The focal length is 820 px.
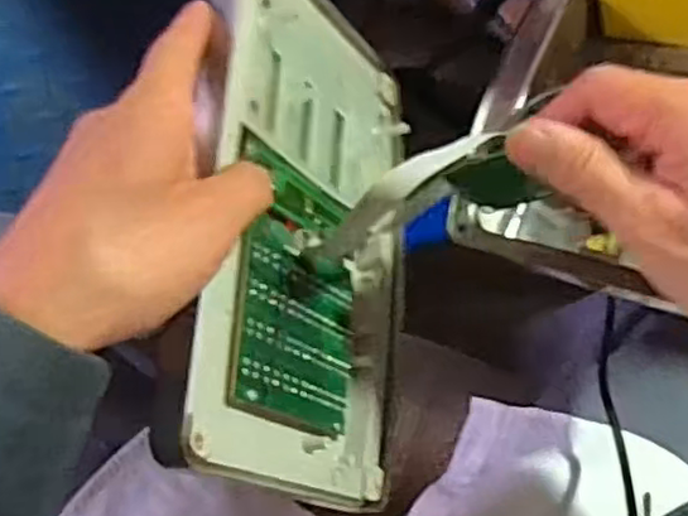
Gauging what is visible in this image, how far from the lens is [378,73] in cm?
46.0

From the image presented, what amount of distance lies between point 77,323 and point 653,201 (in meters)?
0.201

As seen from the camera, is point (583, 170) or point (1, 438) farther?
point (583, 170)

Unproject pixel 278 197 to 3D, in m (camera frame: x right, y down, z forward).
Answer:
(-0.030, -0.028, 0.370)

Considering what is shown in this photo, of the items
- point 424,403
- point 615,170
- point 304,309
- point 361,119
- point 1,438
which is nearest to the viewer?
point 1,438

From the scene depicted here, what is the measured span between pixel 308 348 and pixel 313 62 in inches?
5.55

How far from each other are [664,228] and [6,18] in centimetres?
65.2

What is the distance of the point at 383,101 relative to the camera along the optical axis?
0.461 m

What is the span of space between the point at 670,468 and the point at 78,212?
1.147 ft

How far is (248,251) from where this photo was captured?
0.344 metres

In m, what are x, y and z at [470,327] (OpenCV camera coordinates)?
(0.136, 0.075, 0.914)

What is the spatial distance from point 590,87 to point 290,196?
5.37 inches

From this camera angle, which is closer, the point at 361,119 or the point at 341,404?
the point at 341,404

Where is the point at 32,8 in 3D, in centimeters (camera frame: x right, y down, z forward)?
(-29.4, -23.6, 75.3)

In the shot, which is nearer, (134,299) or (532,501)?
(134,299)

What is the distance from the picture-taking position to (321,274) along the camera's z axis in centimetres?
39.7

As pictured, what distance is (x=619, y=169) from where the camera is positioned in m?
0.308

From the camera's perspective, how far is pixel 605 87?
1.044ft

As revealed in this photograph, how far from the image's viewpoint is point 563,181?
1.036ft

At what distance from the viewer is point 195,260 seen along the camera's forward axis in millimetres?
273

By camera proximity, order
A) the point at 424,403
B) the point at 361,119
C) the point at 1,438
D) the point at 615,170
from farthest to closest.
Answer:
the point at 424,403, the point at 361,119, the point at 615,170, the point at 1,438

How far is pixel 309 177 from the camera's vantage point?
38.5 cm
